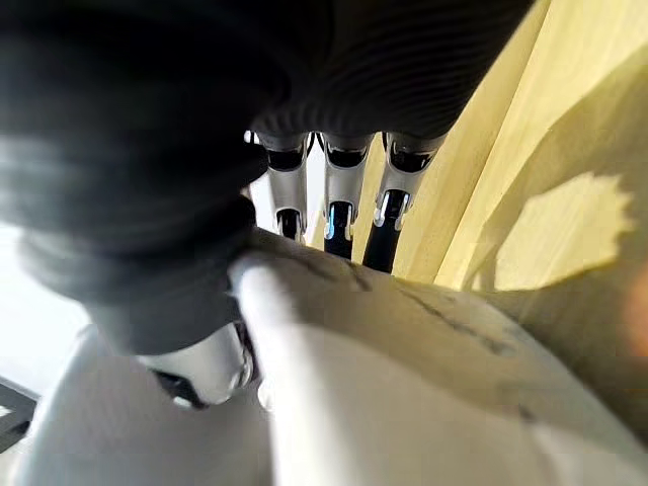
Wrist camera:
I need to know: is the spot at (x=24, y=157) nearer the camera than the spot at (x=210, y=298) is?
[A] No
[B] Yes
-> B
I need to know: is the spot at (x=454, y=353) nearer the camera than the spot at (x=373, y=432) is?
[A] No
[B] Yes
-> A
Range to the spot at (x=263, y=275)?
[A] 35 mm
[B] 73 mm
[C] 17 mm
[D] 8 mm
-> B
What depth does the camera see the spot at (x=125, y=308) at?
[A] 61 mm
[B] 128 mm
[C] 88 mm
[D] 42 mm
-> A
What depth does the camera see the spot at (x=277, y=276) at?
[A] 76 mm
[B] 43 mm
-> A
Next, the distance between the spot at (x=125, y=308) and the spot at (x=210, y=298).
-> 17 mm
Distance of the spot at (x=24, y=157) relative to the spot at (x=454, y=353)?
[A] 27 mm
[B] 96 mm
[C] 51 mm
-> B
